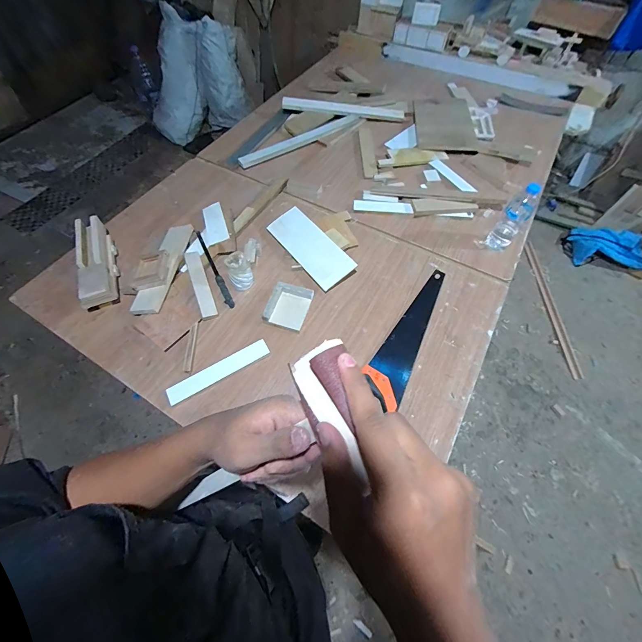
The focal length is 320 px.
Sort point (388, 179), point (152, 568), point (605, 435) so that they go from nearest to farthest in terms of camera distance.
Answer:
point (152, 568), point (388, 179), point (605, 435)

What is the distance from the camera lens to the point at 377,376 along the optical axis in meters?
0.790

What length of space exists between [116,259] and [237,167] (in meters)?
0.555

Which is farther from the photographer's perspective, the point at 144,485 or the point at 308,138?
the point at 308,138

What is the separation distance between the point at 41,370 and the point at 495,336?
232.5 cm

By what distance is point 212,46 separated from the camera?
2.019 m

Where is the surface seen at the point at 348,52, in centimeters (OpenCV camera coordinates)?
(14.3, -145.3, 168.7)

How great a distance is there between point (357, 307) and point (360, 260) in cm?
16.5

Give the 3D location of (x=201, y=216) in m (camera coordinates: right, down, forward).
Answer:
(-0.392, -0.344, 1.031)

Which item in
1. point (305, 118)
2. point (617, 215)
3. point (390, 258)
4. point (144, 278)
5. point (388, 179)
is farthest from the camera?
point (617, 215)

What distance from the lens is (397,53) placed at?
1637 millimetres

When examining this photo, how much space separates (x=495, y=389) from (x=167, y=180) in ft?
5.495

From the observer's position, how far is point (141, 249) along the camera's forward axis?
998 mm

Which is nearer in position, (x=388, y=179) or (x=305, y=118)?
(x=388, y=179)

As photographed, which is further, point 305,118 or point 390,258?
point 305,118

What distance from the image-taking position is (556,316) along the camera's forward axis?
1.815 meters

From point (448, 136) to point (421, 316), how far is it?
85.1 cm

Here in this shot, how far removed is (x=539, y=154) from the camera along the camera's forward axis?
1.217m

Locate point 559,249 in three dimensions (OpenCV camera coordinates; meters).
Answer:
(1.448, -0.439, 1.999)

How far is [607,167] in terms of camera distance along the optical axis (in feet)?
6.819

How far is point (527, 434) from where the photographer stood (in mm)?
1466

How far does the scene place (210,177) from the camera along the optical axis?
1.164 m

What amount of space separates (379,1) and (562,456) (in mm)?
2267
